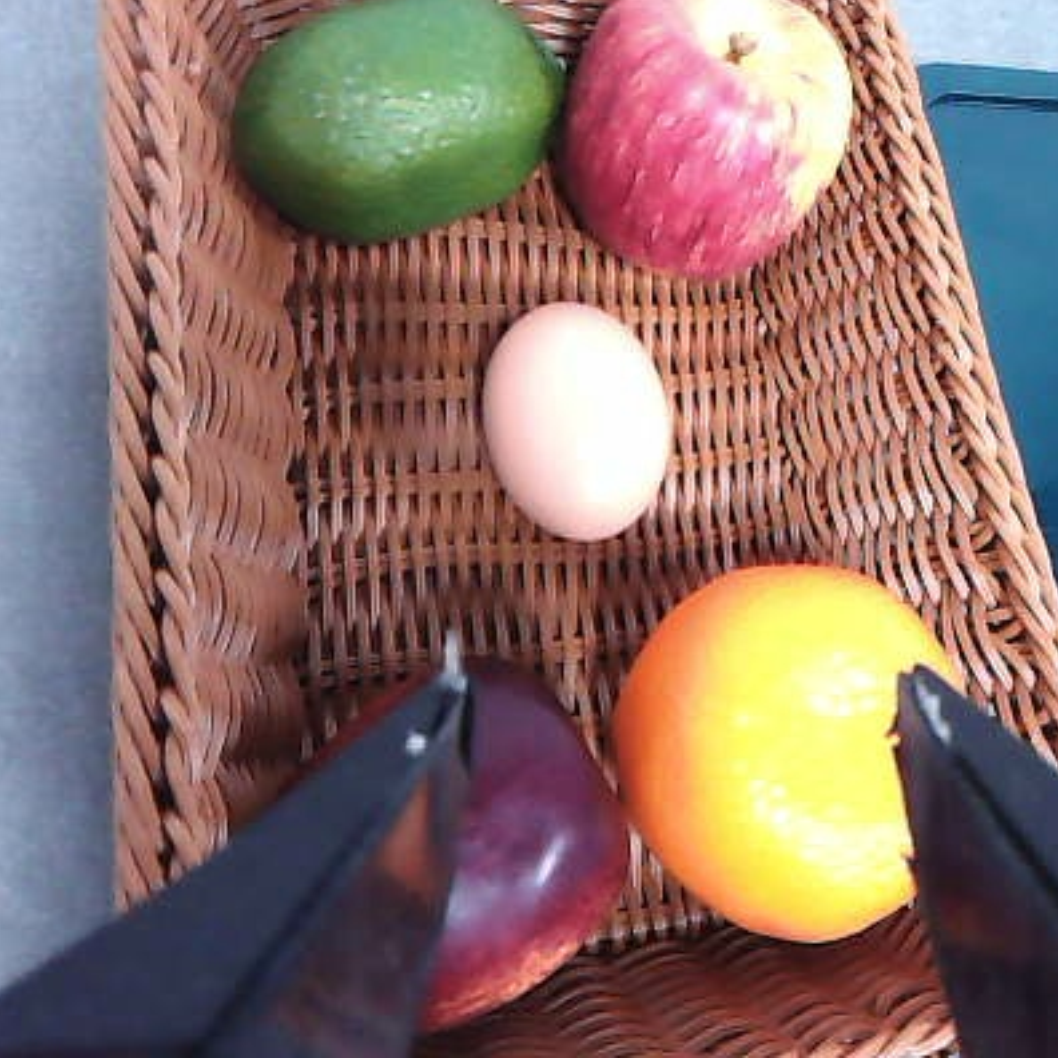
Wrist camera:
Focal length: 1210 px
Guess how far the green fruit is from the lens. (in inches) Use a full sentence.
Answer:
The picture puts the green fruit at a depth of 10.7 inches.
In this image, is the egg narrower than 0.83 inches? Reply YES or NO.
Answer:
NO
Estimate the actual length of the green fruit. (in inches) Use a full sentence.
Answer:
Tip to tip, the green fruit measures about 3.1 inches.
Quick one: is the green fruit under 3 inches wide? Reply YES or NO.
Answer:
YES
